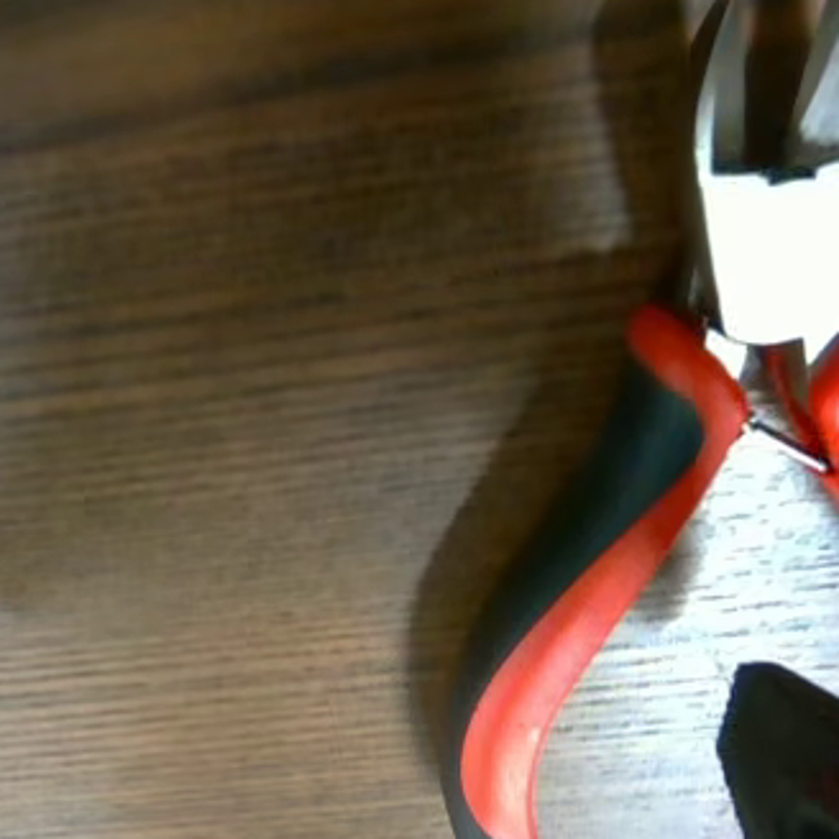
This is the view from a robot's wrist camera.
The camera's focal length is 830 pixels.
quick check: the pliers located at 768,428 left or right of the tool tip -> Right.
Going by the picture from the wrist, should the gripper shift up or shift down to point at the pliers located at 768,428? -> Up.
